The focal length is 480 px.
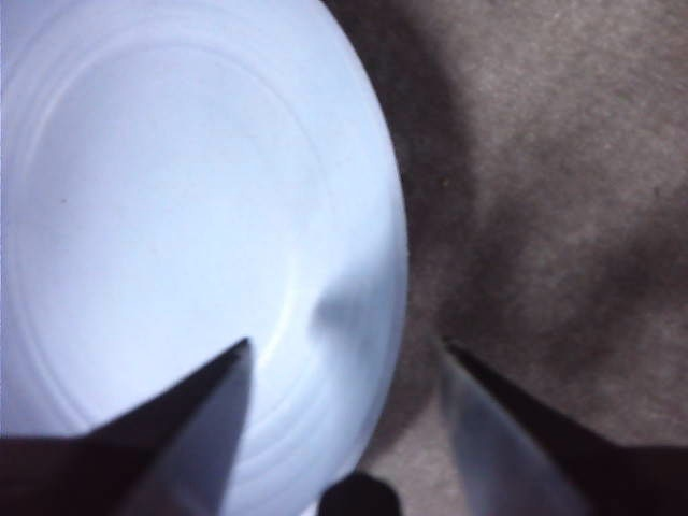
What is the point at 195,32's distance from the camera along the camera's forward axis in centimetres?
15.2

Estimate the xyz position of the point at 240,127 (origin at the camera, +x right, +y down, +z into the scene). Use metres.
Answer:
(-0.035, -0.040, 0.151)

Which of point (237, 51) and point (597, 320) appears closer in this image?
point (597, 320)

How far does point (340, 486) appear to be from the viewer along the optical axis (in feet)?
0.252

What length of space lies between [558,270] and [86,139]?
0.165m

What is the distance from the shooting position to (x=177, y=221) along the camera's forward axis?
164mm

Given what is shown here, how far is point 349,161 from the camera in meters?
0.125

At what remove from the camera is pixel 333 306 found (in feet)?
0.454

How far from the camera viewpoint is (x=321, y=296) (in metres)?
0.141

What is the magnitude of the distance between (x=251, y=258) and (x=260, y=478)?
67 millimetres

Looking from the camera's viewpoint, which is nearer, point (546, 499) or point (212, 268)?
point (546, 499)

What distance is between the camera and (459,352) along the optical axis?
123 mm

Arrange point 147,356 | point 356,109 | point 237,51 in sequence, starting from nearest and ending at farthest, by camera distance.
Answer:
1. point 356,109
2. point 237,51
3. point 147,356

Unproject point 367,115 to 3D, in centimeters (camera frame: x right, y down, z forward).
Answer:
(0.3, -3.3, 11.3)

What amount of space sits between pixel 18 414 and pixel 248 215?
0.126 metres

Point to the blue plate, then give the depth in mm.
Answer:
(172, 215), 165 mm

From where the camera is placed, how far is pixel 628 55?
4.44 inches

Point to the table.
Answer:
(538, 162)

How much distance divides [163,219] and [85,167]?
41 millimetres
